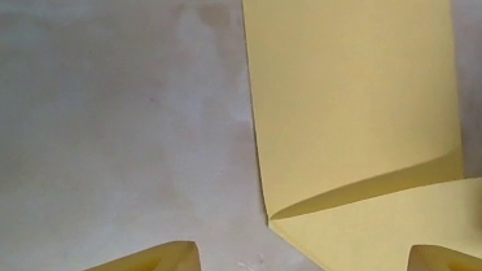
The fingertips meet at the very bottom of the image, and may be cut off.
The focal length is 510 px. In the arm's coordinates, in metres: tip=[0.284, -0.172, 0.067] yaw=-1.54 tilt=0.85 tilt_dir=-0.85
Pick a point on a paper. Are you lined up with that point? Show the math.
Paper: at (347, 8)
Going straight down, the gripper lands at: (168, 218)
Gap right in the picture ≈ 0.064 m
Gap up in the picture ≈ 0.064 m
Picture right, in the arm's axes = (cos(yaw), sin(yaw)) = (cos(-1.54), sin(-1.54)) = (0.031, -1.000)
Picture up, in the arm's axes = (-sin(yaw), cos(yaw)) = (1.000, 0.031)
Move = gap right × picture right + gap up × picture up = 0.064 × (0.031, -1.000) + 0.064 × (1.000, 0.031) = (0.066, -0.062) m
Goal = tip + move = (0.284, -0.172) + (0.066, -0.062) = (0.350, -0.234) m
Length of the move = √(0.066² + (-0.062)²) = 0.091 m
Lined up (within 0.02 m)? 0.091 ≥ 0.02, so no
